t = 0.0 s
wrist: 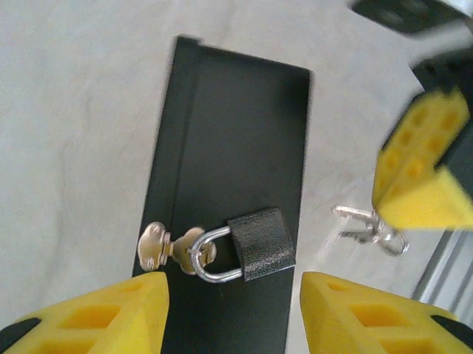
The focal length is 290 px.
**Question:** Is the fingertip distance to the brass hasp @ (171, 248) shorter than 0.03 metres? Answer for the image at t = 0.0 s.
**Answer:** No

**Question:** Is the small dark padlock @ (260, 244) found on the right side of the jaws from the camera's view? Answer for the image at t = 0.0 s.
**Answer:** Yes

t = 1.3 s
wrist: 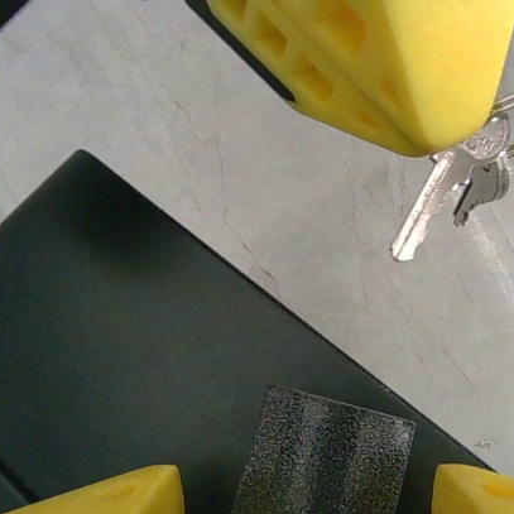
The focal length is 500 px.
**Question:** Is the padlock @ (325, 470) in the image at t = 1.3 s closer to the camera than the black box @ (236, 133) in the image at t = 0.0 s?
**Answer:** Yes

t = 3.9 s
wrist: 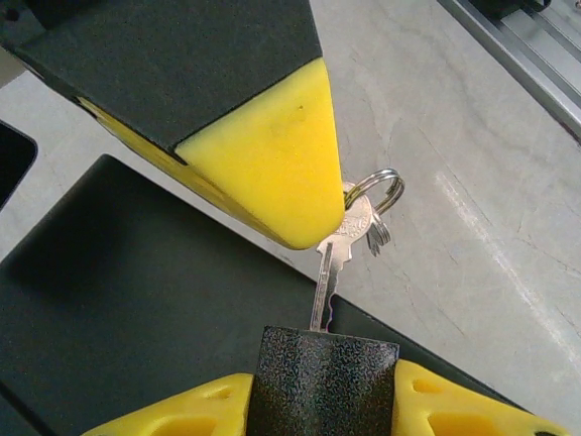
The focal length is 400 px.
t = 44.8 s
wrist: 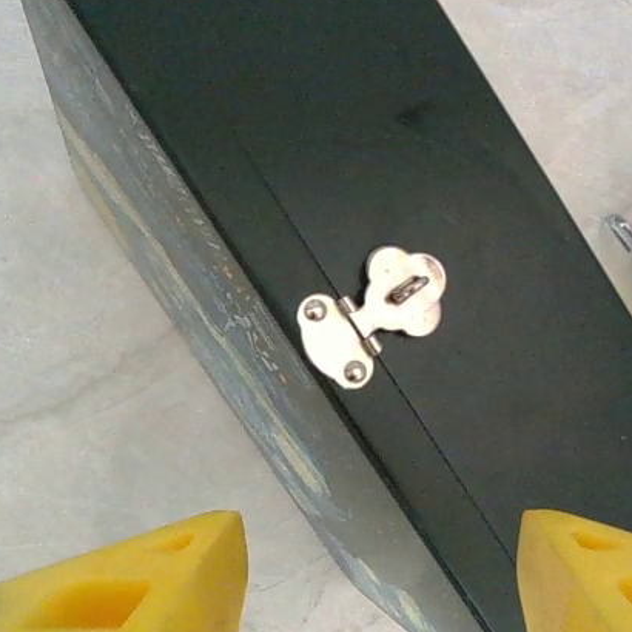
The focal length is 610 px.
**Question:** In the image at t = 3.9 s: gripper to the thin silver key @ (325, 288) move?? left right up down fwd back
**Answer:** Right by 0.001 metres, up by 0.016 metres, forward by 0.020 metres

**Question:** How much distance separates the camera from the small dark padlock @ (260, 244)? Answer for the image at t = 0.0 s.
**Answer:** 0.144 metres

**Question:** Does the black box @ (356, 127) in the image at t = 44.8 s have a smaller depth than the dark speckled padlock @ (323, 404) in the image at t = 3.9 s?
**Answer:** No

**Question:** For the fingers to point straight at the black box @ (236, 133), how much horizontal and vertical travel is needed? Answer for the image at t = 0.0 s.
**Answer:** Right by 0.002 metres, up by 0.023 metres

